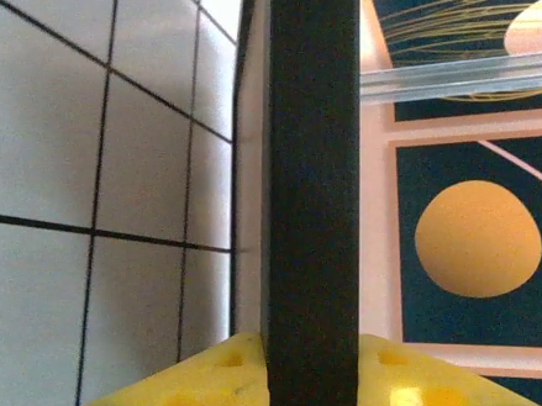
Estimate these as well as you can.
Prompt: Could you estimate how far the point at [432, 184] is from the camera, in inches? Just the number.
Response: 30.0

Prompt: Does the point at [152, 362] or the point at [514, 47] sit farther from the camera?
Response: point at [514, 47]

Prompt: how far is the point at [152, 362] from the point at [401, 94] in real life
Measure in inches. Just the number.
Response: 23.8

